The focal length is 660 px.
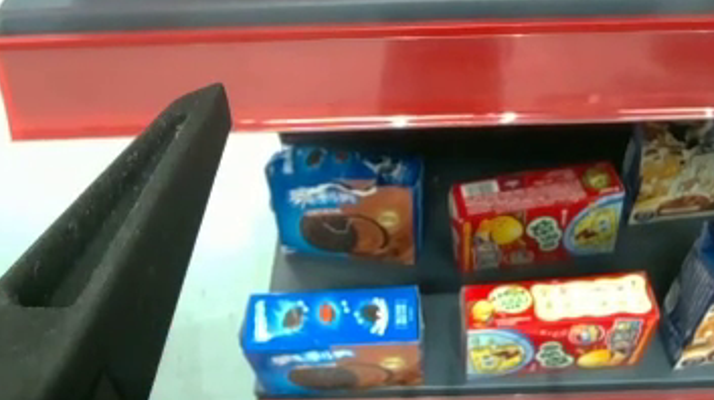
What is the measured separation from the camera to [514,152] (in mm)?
592

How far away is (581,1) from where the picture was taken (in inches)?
9.26

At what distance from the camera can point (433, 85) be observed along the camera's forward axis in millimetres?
250

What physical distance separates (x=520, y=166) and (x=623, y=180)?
0.096 metres

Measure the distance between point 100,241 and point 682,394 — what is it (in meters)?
0.548

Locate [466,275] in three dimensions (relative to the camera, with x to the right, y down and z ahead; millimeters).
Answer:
(100, 69, 602)

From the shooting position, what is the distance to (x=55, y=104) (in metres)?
0.265

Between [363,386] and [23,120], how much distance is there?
0.358 meters

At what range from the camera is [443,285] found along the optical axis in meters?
0.601

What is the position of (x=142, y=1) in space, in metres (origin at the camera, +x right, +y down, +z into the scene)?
(-0.081, -0.076, 0.258)

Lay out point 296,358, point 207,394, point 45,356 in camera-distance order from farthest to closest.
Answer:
point 207,394 > point 296,358 > point 45,356

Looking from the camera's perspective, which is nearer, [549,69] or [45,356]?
[45,356]

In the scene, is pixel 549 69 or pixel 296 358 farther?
pixel 296 358

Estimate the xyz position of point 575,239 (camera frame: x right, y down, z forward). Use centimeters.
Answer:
(19.4, 3.5, 57.7)

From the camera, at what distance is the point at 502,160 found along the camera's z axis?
0.591m

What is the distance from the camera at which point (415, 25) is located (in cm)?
24.0

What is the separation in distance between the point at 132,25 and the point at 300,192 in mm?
333

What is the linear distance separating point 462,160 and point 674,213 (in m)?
0.206

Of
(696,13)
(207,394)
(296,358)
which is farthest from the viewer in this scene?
(207,394)

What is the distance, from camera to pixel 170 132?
4.49 inches

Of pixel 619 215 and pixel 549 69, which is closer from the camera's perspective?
pixel 549 69

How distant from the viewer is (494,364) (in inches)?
20.83

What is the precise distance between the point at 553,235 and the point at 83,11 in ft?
1.405
